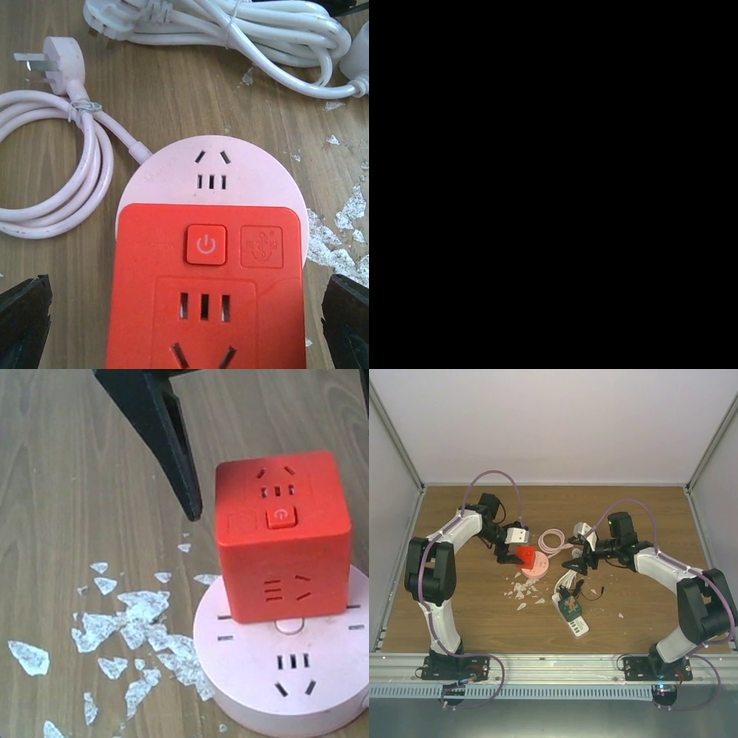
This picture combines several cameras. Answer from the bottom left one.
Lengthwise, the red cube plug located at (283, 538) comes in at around 3.1 in.
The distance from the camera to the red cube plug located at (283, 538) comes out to 8.3 in.
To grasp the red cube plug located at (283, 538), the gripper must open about 2.2 in.
